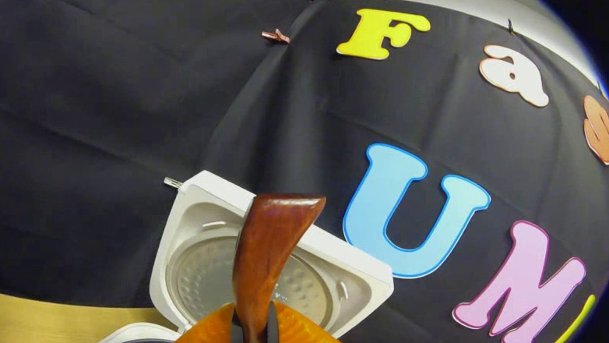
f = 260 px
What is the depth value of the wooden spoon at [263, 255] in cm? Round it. Approximately 9 cm.
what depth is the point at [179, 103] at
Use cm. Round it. Approximately 73 cm.
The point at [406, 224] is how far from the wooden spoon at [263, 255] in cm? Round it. Approximately 54 cm.
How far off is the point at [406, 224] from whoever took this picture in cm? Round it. Approximately 55 cm.
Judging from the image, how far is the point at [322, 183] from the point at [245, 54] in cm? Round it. Approximately 58 cm.
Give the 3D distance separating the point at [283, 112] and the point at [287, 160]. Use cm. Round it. Approximately 17 cm.
